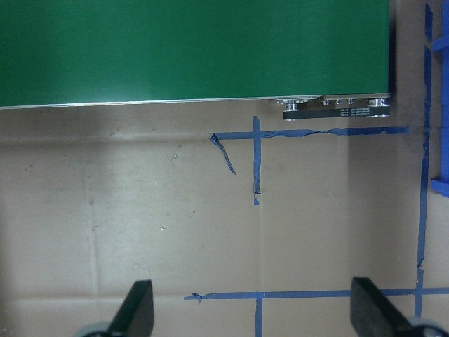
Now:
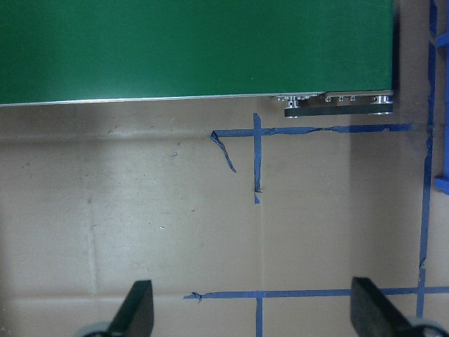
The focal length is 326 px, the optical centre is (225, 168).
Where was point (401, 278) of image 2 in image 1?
[399, 279]
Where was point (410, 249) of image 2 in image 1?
[408, 250]
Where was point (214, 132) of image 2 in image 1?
[214, 134]
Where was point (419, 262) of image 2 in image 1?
[417, 263]
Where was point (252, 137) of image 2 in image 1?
[251, 140]
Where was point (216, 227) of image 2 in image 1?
[216, 228]
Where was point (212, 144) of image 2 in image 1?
[213, 147]
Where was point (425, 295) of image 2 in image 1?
[423, 296]
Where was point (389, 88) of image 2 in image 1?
[386, 91]
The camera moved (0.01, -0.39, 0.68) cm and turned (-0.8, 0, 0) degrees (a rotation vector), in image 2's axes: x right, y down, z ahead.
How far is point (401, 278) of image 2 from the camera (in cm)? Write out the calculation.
Same point in image 1: (399, 279)
Lens distortion: small
With the camera's turn undone = (399, 279) rotated by (0.8, 0, 0) degrees = (398, 274)
Parallax in y = 274 - 278 = -4 px, too small to triangulate
Depth by eye ≈ 48.0 cm
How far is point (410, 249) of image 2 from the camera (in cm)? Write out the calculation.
Same point in image 1: (408, 250)
Lens distortion: small
With the camera's turn undone = (408, 250) rotated by (0.8, 0, 0) degrees = (407, 245)
Parallax in y = 245 - 249 = -4 px, too small to triangulate
Depth by eye ≈ 47.4 cm
